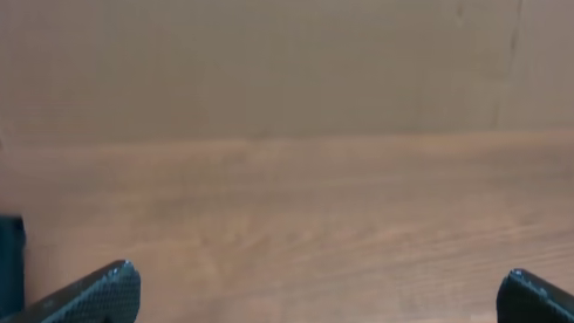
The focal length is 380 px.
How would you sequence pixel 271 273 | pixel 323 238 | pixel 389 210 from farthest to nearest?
1. pixel 389 210
2. pixel 323 238
3. pixel 271 273

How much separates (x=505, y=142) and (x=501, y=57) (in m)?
0.139

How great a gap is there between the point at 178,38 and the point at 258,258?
0.355 m

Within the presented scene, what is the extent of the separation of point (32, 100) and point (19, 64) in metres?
0.054

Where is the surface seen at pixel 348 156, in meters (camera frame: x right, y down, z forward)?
(0.095, -0.008, 0.577)

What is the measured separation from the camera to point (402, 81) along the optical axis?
1.970 ft

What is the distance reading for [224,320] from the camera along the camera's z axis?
32.1cm

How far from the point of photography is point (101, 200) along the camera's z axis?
19.59 inches

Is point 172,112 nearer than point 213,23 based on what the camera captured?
No

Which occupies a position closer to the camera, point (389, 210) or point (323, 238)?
point (323, 238)

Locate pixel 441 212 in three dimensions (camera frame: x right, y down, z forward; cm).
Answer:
(18.1, 6.0, 43.5)

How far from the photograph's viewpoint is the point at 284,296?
0.340 m

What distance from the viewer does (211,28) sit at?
56.1cm

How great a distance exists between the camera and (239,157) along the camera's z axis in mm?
589

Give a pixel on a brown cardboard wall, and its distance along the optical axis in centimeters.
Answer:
(298, 29), 56.4 centimeters

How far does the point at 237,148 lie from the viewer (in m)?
0.619

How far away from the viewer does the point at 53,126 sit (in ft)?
2.054

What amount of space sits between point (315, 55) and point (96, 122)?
14.15 inches
